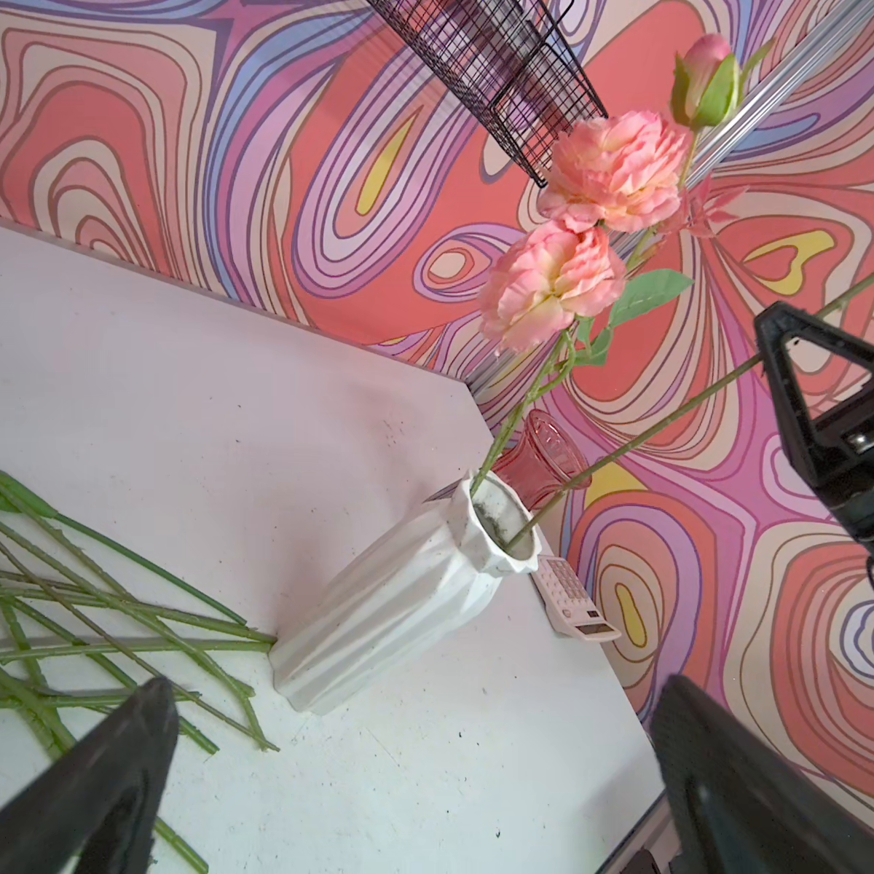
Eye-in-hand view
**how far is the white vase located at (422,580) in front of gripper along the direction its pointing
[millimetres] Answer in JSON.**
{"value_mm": 179}

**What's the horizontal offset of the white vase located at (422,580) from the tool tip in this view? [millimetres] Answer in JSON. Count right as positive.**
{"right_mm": 8}

